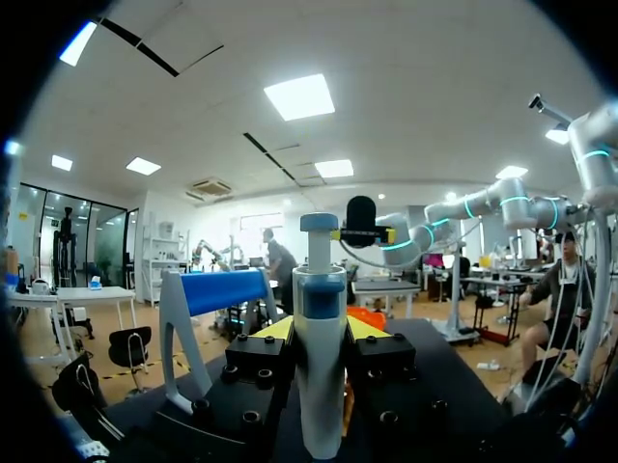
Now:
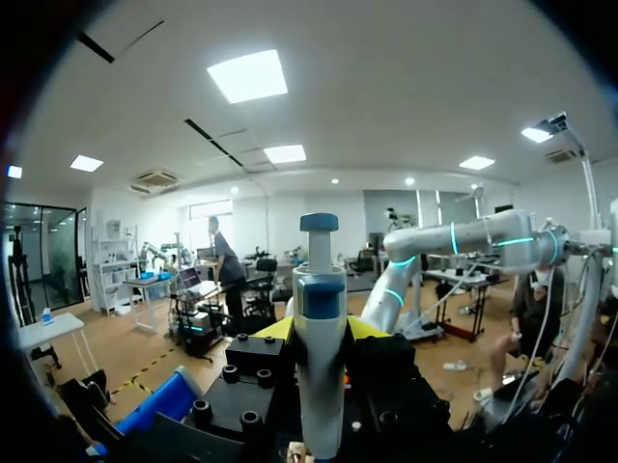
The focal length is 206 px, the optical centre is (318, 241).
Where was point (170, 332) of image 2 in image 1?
[215, 324]
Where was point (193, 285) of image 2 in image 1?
hidden
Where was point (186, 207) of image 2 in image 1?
[238, 218]
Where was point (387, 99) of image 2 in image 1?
[421, 114]
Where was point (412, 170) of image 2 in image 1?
[453, 183]
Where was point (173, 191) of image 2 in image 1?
[227, 201]
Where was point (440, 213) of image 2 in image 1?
[482, 227]
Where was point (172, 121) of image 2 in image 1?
[231, 134]
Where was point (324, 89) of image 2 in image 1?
[366, 107]
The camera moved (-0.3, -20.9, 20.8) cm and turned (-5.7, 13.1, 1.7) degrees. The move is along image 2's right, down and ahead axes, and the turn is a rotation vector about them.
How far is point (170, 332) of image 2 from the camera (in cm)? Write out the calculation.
In image 1: (215, 324)
Lens distortion: too large to triangulate
Depth ~ 218.4 cm
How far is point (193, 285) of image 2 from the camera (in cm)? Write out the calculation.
In image 1: hidden, so can't triangulate
Depth ~ 198.2 cm
